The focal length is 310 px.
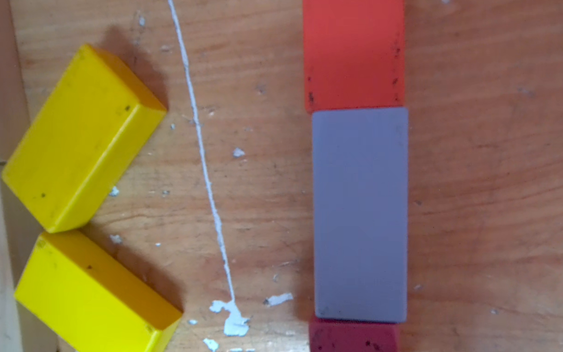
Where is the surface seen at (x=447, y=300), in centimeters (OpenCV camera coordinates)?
(5.7, 4.0, 9.7)

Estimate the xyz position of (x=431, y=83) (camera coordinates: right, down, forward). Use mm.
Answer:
(50, -29, 98)

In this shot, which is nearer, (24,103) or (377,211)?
(377,211)

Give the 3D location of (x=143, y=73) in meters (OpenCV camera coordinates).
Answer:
(-0.051, -0.036, 0.134)

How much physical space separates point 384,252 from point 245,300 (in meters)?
0.060

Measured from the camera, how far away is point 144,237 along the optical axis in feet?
0.447

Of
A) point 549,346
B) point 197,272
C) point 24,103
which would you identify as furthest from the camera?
point 24,103

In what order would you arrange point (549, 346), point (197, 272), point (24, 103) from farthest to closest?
point (24, 103) → point (197, 272) → point (549, 346)

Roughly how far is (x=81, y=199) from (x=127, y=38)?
6.0cm

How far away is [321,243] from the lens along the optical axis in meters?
0.095

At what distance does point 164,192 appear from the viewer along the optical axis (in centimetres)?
13.3

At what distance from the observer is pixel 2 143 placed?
0.144 metres

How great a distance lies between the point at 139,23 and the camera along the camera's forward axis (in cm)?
13.4

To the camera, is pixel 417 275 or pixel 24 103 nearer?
pixel 417 275

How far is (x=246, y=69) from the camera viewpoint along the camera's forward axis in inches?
4.71

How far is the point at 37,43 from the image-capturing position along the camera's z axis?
5.91 inches

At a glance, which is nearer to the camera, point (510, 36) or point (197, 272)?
point (510, 36)

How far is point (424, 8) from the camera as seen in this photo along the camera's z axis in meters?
0.098

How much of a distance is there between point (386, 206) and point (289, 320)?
0.058 metres

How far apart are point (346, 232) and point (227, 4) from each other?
0.287 feet

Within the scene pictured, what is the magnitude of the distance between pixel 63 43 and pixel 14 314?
104mm

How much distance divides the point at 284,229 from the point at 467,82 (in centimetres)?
7.8

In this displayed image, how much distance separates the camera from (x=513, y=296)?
0.090 m
